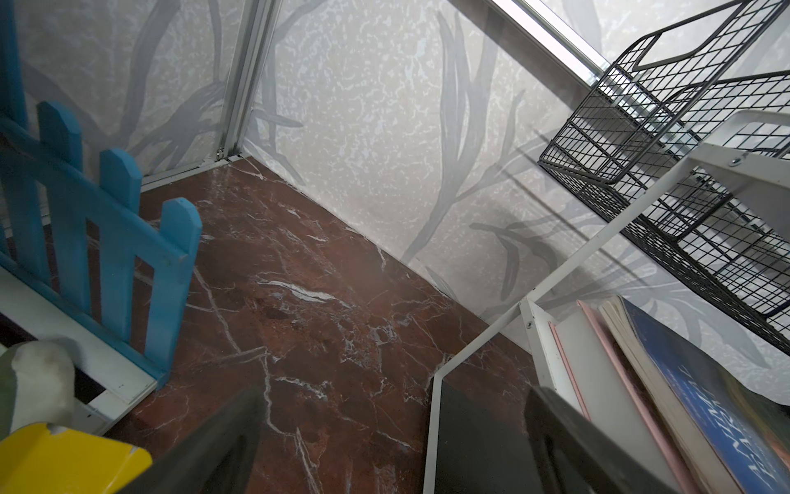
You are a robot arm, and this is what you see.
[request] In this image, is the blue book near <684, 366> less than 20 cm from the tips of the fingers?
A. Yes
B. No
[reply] B. No
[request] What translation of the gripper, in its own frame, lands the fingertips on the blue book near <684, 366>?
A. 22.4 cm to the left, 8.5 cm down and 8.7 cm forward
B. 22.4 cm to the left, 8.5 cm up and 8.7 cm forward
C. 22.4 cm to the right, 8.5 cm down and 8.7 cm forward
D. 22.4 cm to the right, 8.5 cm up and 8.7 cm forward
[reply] C. 22.4 cm to the right, 8.5 cm down and 8.7 cm forward
